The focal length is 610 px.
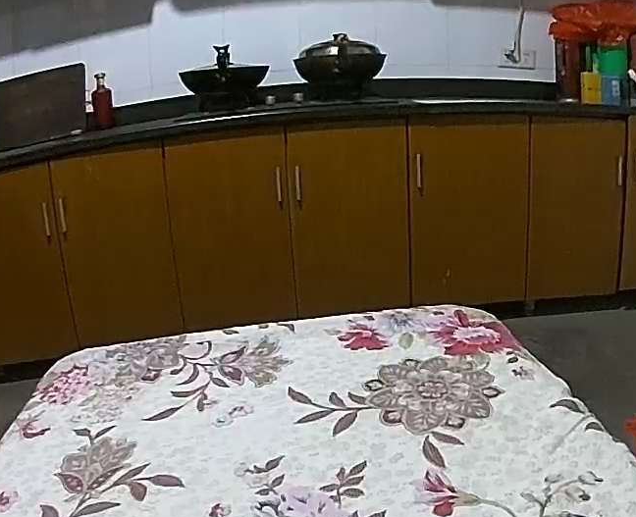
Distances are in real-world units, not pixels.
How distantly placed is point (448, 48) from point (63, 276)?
1684 millimetres

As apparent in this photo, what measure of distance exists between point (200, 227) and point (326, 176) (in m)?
0.418

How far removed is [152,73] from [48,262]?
0.869 m

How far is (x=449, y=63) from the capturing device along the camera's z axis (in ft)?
7.736

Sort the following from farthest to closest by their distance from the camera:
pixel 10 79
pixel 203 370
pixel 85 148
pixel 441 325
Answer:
1. pixel 10 79
2. pixel 85 148
3. pixel 441 325
4. pixel 203 370

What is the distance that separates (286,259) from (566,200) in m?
0.971

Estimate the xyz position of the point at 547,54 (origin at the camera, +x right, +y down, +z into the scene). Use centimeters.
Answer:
(93.6, -92.0, 237.2)

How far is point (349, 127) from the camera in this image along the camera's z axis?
72.78 inches

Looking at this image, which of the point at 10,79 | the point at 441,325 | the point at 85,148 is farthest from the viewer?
the point at 10,79

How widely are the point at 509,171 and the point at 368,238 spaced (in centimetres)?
52.0

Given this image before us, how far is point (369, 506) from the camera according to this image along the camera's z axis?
1.264 ft

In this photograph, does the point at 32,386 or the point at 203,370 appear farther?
the point at 32,386

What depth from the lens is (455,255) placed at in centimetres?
197.1

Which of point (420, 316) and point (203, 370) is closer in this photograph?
point (203, 370)

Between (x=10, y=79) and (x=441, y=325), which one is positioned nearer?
(x=441, y=325)

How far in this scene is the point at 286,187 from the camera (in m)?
1.873

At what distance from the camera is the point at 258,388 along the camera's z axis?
58.6 centimetres

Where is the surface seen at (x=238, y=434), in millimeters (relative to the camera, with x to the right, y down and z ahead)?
(-71, 149, 503)

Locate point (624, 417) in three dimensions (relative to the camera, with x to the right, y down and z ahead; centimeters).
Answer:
(78.0, 38.6, 135.5)

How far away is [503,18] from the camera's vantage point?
2328 mm

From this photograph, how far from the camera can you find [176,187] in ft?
6.034

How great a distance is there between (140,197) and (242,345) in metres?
1.273

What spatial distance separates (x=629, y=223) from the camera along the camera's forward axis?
199.4 cm
